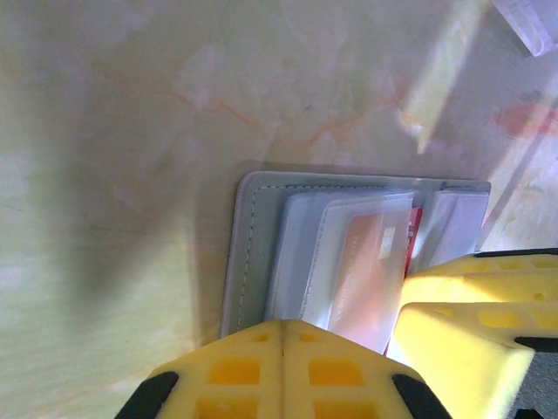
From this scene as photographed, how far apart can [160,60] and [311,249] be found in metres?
0.06

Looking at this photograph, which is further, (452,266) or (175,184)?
(452,266)

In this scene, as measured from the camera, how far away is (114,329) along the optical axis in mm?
69

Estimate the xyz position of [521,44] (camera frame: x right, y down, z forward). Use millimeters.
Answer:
(122, -83, 171)

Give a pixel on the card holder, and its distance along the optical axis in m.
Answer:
(254, 253), 0.085 m

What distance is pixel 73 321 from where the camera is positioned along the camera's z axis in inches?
2.47

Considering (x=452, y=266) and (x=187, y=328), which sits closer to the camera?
(x=187, y=328)

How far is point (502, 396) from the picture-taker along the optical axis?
86 mm

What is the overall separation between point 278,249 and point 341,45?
55 millimetres

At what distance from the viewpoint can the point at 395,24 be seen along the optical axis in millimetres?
101

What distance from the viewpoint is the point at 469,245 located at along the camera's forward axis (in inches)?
6.99

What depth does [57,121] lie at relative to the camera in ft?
0.17

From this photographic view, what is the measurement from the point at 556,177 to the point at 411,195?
11.26 inches

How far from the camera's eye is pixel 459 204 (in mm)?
156

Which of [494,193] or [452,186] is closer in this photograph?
[452,186]

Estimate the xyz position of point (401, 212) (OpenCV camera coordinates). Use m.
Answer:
(0.042, 0.001, 0.119)

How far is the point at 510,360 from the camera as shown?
0.08 metres
